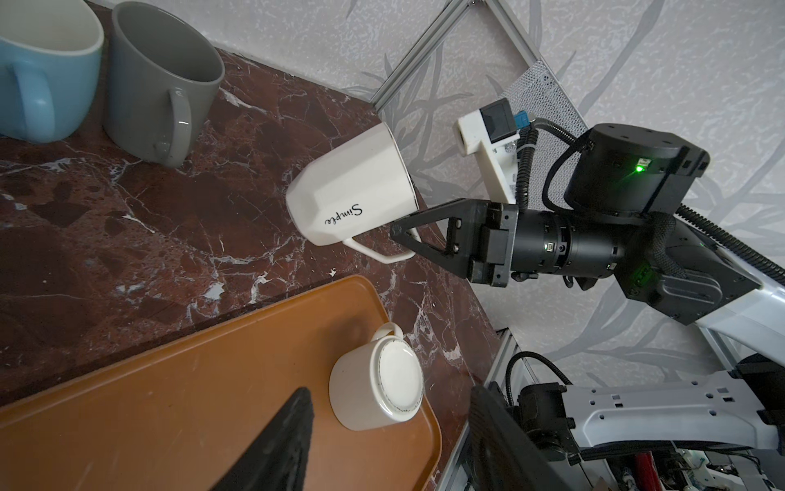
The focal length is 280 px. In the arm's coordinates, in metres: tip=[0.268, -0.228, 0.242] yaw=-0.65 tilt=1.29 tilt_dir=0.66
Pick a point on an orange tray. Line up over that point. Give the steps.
Orange tray: at (153, 423)
Where the gripper would land: (195, 465)
Error right in the picture ≈ -0.039 m
Error up in the picture ≈ 0.022 m
Picture right, in the arm's axes = (cos(yaw), sin(yaw)) = (cos(-0.65), sin(-0.65)) = (0.796, -0.605)
Picture up, in the arm's axes = (-sin(yaw), cos(yaw)) = (0.605, 0.796)
Move = error right × picture right + error up × picture up = -0.039 × (0.796, -0.605) + 0.022 × (0.605, 0.796) = (-0.018, 0.041) m
Target = tip + move = (0.268, -0.228) + (-0.018, 0.041) = (0.250, -0.187) m
Length of the move = √((-0.018)² + 0.041²) = 0.045 m
Lined up to begin with (within 0.02 m)? 0.045 ≥ 0.02, so no
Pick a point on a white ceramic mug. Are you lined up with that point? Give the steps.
White ceramic mug: at (377, 382)
Where the gripper would land: (195, 465)
Error right in the picture ≈ 0.121 m
Error up in the picture ≈ 0.064 m
Picture right, in the arm's axes = (cos(yaw), sin(yaw)) = (cos(-0.65), sin(-0.65)) = (0.796, -0.605)
Picture up, in the arm's axes = (-sin(yaw), cos(yaw)) = (0.605, 0.796)
Move = error right × picture right + error up × picture up = 0.121 × (0.796, -0.605) + 0.064 × (0.605, 0.796) = (0.135, -0.022) m
Target = tip + move = (0.268, -0.228) + (0.135, -0.022) = (0.403, -0.250) m
Length of the move = √(0.135² + (-0.022)²) = 0.137 m
Lined up (within 0.02 m)? 0.137 ≥ 0.02, so no
